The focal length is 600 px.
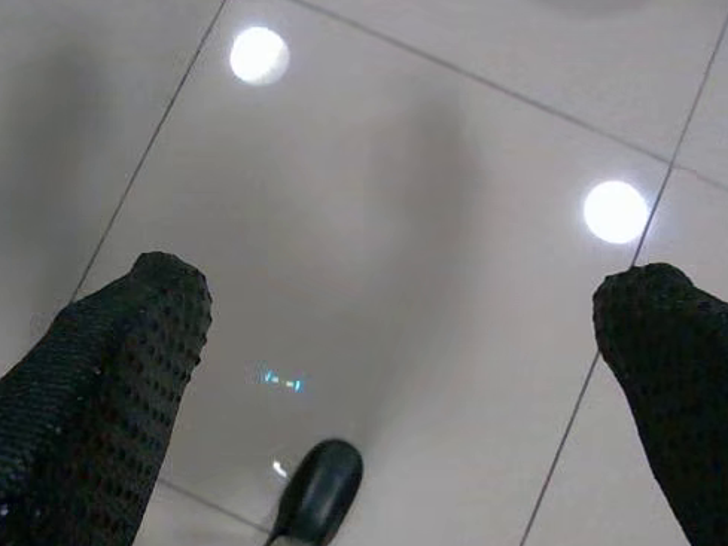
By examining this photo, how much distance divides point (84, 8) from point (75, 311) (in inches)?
30.29

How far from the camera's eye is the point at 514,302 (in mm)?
645

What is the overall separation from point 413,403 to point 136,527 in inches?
22.60

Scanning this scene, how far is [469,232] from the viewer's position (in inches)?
25.72

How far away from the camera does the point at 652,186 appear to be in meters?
0.660

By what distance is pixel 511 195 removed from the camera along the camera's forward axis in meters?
0.659

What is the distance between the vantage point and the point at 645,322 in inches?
3.42

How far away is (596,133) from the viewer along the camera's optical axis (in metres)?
0.666

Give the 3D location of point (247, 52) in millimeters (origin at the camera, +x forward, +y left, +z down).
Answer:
(671, 134, -253)

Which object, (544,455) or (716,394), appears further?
(544,455)

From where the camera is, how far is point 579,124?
0.666 meters

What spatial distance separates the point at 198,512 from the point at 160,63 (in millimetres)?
494

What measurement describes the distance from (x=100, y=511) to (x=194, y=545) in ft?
2.036

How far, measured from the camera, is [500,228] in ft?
2.148

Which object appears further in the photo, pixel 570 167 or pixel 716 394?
pixel 570 167

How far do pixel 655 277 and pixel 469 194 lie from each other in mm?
579

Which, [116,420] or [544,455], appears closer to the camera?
[116,420]

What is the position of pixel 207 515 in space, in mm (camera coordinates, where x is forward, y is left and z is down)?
(621, 159, 245)

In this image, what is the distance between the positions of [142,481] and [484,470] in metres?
0.599

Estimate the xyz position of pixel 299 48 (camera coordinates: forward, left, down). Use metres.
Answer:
(0.672, 0.074, -0.259)

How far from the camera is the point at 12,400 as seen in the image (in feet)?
0.205
